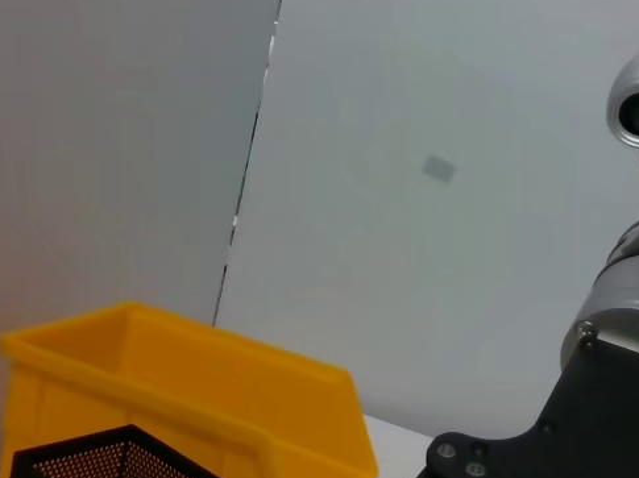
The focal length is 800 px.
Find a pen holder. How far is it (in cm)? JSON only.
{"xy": [116, 466], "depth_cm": 42.2}
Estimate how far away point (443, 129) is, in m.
0.797
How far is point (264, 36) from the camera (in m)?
0.804
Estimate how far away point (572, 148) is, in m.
0.775
